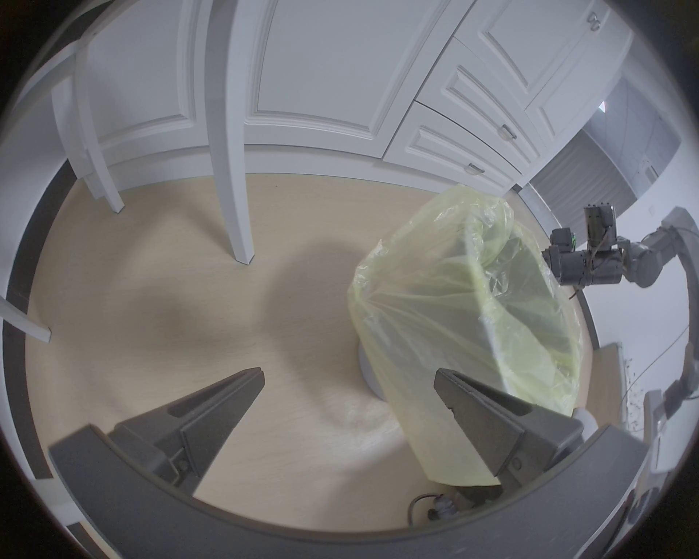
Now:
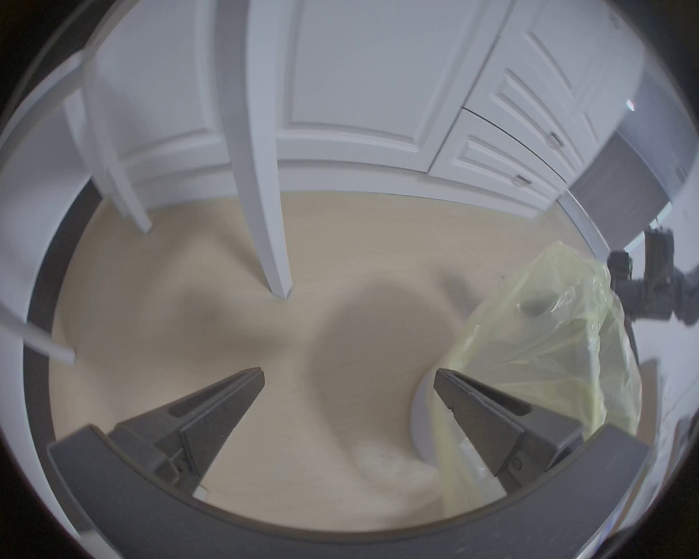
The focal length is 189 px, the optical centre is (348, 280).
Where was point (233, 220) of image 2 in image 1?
[201, 199]
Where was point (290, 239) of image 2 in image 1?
[253, 215]
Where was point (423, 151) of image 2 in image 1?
[378, 139]
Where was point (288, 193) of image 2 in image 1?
[252, 175]
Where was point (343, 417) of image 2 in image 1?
[300, 367]
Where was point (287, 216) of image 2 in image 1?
[251, 195]
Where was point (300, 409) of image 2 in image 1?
[261, 361]
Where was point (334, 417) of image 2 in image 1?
[292, 367]
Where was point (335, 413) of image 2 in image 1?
[293, 364]
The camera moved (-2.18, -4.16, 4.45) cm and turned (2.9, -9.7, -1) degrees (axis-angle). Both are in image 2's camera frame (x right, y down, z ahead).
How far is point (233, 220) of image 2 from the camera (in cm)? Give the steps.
In image 1: (201, 199)
Lens distortion: too large to triangulate
Depth ~ 33.9 cm
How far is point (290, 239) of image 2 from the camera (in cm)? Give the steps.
In image 1: (253, 215)
Lens distortion: too large to triangulate
Depth ~ 34.2 cm
